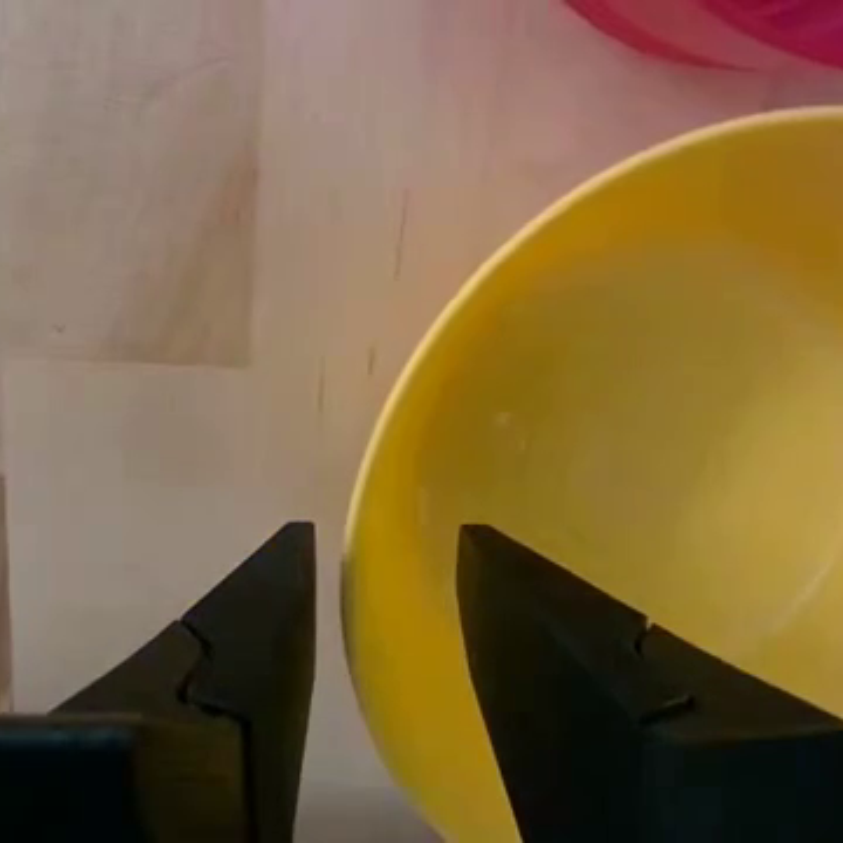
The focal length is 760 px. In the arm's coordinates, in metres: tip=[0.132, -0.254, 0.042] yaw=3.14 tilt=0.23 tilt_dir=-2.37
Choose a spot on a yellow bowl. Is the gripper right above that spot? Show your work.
Yellow bowl: pixel (684, 469)
Going straight down, the gripper lands at: (374, 548)
Gap right in the image ≈ 0.070 m
Gap up in the image ≈ 0.003 m
Image right, in the arm's axes = (cos(yaw), sin(yaw)) = (cos(3.14), sin(3.14)) = (-1.000, 0.002)
Image up, in the arm's axes = (-sin(yaw), cos(yaw)) = (-0.002, -1.000)
Move = gap right * image right + gap up * image up = 0.070 * (-1.000, 0.002) + 0.003 * (-0.002, -1.000) = (-0.070, -0.003) m
New position = tip + move = (0.132, -0.254) + (-0.070, -0.003) = (0.062, -0.257) m
Length of the move = sqrt((-0.070)^2 + (-0.003)^2) = 0.070 m
Lined up (within 0.02 m)? 0.070 >= 0.02, so no
